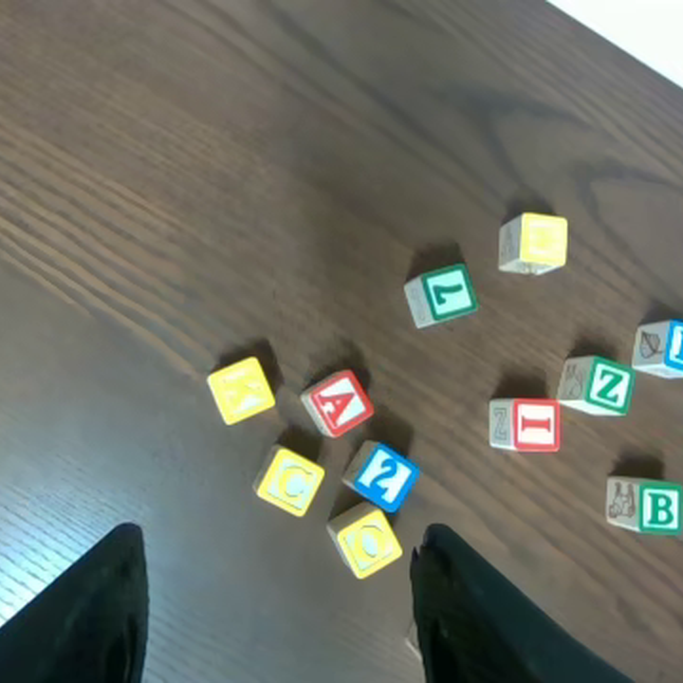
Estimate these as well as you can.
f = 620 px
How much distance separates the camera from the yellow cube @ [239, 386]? 34.9 centimetres
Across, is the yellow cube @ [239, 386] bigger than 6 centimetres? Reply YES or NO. NO
